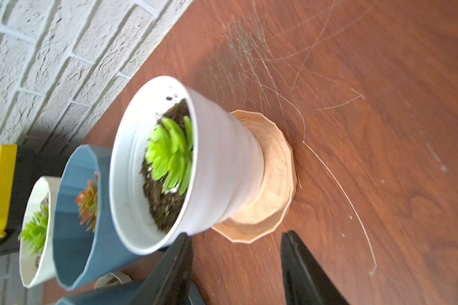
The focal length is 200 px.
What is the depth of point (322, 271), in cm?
6.5
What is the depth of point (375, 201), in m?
0.168
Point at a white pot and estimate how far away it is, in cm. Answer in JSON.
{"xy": [33, 276], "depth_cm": 31.6}
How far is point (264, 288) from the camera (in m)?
0.213
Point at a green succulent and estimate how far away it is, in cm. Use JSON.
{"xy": [33, 234], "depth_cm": 30.4}
